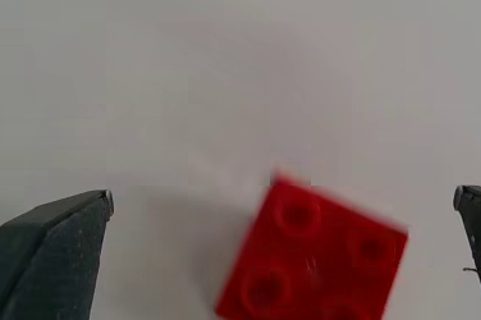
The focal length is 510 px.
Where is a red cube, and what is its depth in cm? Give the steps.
Position in the image: (308, 286)
Edge pixels: (245, 244), (384, 305)
Size in pixels = √((384 − 245)² + (305 − 244)²) = 152 px
Real size ≈ 3.1 cm
Distance from the camera = focal length × real size ÷ size in pixels = 510 × 3.1 ÷ 152 = 10.4 cm
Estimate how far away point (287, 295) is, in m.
0.101
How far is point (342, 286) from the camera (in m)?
0.103
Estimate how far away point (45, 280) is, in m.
0.072
